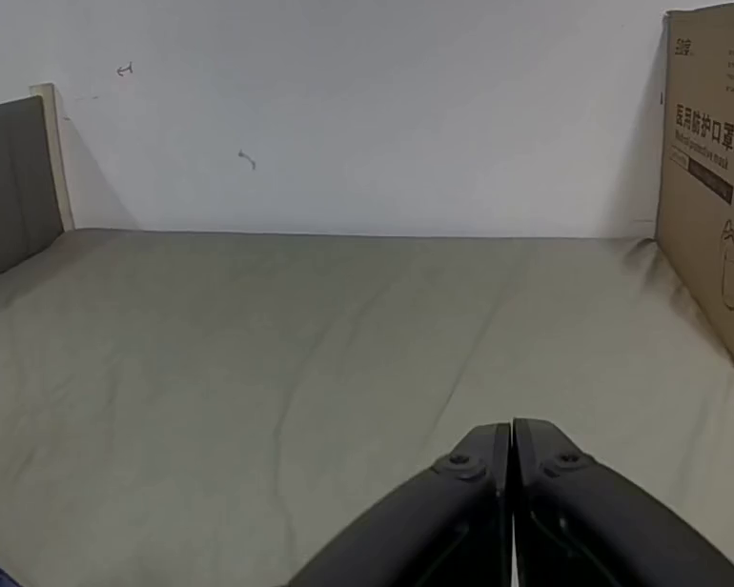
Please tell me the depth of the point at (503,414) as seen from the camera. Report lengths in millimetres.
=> about 607 millimetres
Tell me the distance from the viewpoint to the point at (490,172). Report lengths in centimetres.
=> about 109.7 centimetres
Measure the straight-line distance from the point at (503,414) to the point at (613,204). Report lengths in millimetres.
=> about 676 millimetres
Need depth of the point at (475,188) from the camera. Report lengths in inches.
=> about 44.1 inches
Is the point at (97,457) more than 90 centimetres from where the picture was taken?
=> no
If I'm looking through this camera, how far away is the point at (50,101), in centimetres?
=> about 126.3 centimetres
